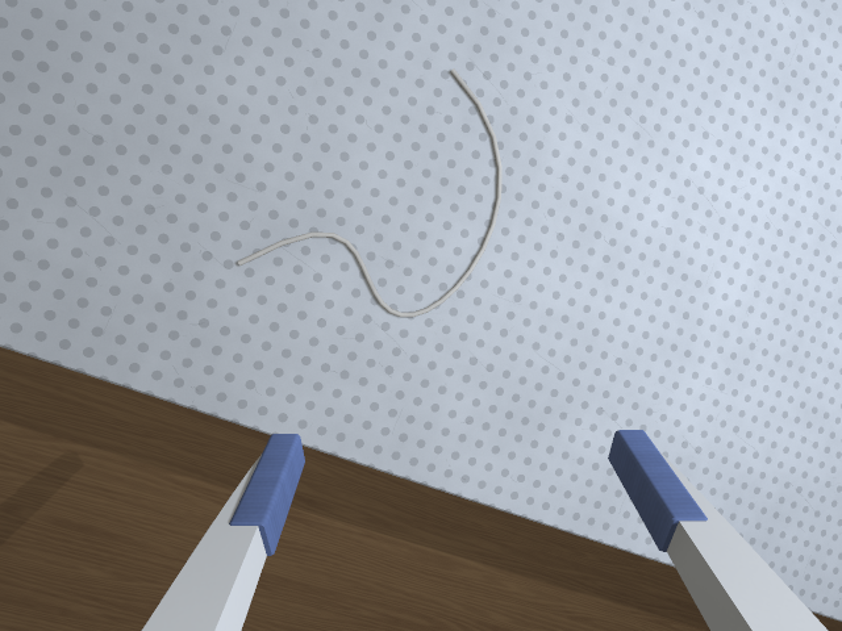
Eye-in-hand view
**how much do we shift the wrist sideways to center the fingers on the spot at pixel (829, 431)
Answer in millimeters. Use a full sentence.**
The left/right gap between the gripper fingers and the spot at pixel (829, 431) measures 359 millimetres right.

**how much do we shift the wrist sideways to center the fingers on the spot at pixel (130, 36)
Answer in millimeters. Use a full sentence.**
The left/right gap between the gripper fingers and the spot at pixel (130, 36) measures 194 millimetres left.

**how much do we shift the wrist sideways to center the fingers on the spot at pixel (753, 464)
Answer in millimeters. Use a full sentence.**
The left/right gap between the gripper fingers and the spot at pixel (753, 464) measures 279 millimetres right.

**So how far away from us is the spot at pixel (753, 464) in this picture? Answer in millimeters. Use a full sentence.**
The estimated depth of the spot at pixel (753, 464) from the camera is 344 millimetres.

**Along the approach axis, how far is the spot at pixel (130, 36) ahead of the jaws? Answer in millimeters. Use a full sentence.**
The remaining forward travel before the fingers are even with the spot at pixel (130, 36) is 215 millimetres.

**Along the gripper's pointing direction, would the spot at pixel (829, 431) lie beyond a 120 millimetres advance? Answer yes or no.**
yes

